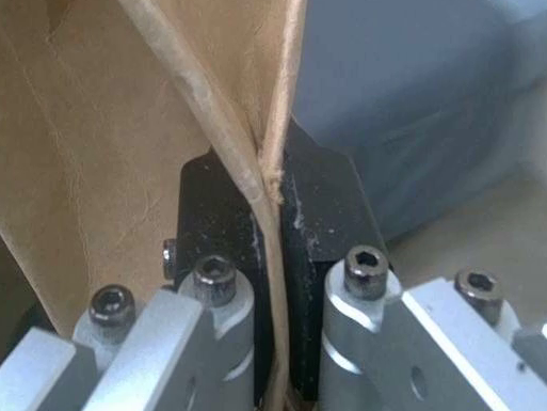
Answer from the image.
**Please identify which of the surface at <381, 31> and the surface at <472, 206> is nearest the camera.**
The surface at <381, 31>

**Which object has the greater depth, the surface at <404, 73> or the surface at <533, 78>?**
The surface at <533, 78>

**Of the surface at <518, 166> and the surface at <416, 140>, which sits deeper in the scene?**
The surface at <518, 166>

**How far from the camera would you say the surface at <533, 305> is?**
32.7 inches

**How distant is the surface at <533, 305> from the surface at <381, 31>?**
15.2 inches

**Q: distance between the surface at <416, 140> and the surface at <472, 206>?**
10.2 inches

